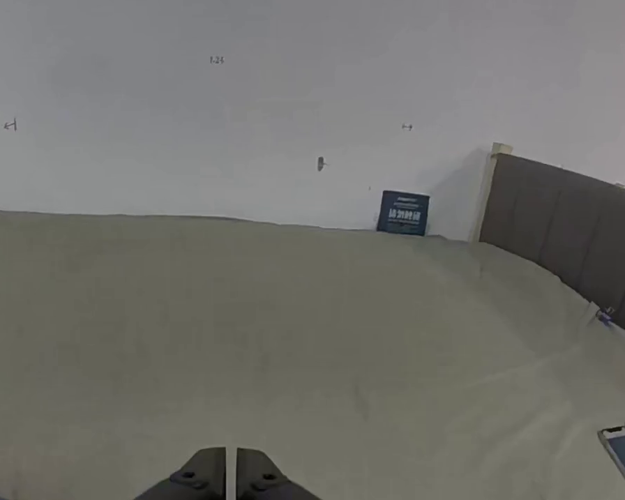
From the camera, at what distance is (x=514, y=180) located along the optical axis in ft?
3.802

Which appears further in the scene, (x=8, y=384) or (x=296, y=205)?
(x=296, y=205)

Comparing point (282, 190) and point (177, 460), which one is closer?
point (177, 460)

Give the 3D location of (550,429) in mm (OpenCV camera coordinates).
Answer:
(322, 221, 432)

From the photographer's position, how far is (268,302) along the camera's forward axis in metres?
0.645

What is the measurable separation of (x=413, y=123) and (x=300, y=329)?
0.910 metres

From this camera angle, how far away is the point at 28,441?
0.274 metres

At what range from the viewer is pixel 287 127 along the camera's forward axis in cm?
115.4

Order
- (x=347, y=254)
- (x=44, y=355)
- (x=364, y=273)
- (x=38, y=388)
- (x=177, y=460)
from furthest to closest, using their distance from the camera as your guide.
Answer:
(x=347, y=254) > (x=364, y=273) > (x=44, y=355) > (x=38, y=388) > (x=177, y=460)

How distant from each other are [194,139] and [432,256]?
74.3 centimetres

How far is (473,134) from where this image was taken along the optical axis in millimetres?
1285

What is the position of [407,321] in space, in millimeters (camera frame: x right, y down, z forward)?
(161, 118, 653)

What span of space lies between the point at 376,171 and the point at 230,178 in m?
0.460

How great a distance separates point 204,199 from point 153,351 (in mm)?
769

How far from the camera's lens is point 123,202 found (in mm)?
1106

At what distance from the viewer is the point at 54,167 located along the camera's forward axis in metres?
1.020

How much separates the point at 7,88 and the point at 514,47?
1.690 metres

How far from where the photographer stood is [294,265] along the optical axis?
83.3 centimetres

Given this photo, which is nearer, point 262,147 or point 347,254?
point 347,254

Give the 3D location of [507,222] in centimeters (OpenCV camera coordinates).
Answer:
(61.5, -9.1, 116.9)

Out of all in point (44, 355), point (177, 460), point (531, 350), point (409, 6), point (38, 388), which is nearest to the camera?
point (177, 460)

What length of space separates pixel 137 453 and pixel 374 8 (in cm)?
126.9

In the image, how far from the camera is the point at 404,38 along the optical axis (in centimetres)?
113.6
